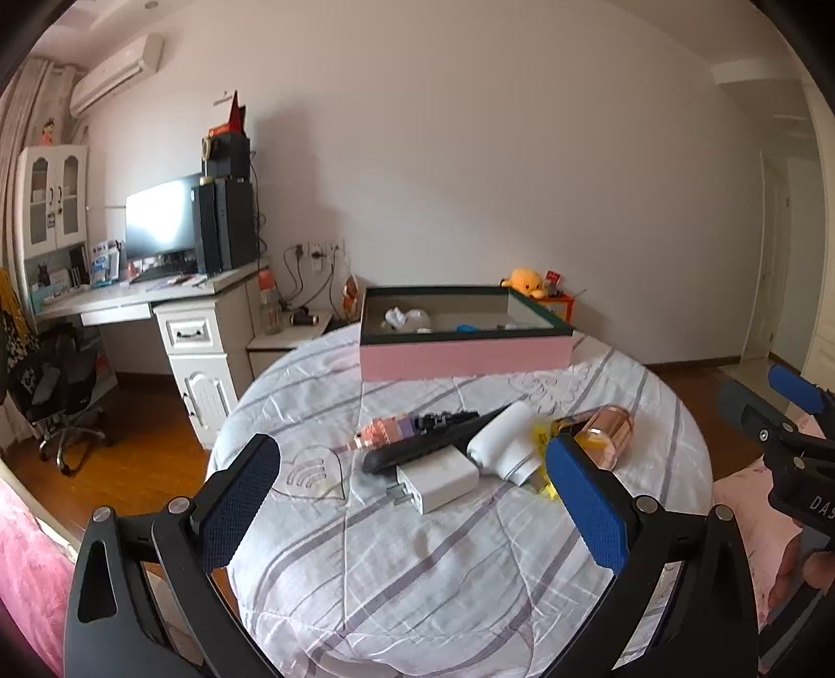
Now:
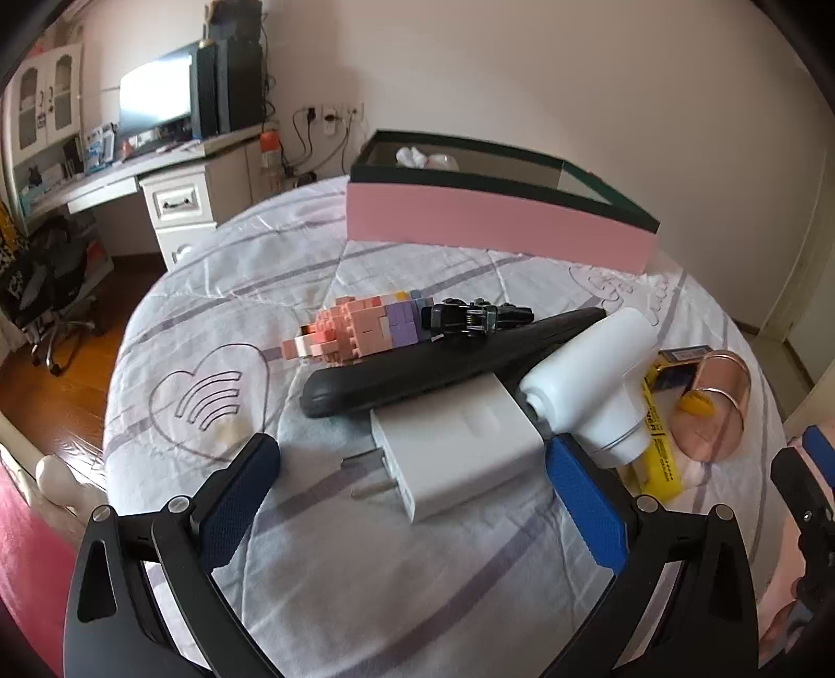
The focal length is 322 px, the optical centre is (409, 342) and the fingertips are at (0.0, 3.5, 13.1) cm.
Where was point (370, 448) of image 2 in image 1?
[397, 483]
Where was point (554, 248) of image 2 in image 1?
[498, 366]
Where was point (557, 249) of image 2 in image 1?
[501, 366]
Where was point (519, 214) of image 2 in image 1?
[470, 351]
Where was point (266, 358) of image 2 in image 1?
[335, 452]
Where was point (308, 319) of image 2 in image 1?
[352, 431]
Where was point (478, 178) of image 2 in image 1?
[443, 334]
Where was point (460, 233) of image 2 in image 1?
[433, 370]
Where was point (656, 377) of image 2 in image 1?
[559, 431]
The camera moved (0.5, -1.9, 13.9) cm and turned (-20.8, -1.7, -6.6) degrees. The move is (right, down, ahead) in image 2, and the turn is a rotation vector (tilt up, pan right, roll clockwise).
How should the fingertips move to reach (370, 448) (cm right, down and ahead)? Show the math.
In image 1: (397, 483)
Lens distortion: too large to triangulate
Estimated depth ~ 11.3 cm
Right of the camera ~ -1.4 cm
Down from the camera ~ 3.9 cm
Offset = (right, down, depth) - fingertips = (-1.4, 3.9, 11.3) - (0.0, 3.5, 13.1) = (-1.4, 0.4, -1.8) cm
If I closed now, would that point be between the fingertips? yes
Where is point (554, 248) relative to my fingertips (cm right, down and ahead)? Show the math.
In image 1: (498, 366)
Lens distortion: too large to triangulate
Estimated depth ~ 23.9 cm
Right of the camera ~ 12.0 cm
Down from the camera ~ -7.8 cm
Offset = (right, down, depth) - fingertips = (12.0, -7.8, 23.9) - (0.0, 3.5, 13.1) = (12.0, -11.3, 10.8) cm
If I closed now, would that point be between the fingertips? no
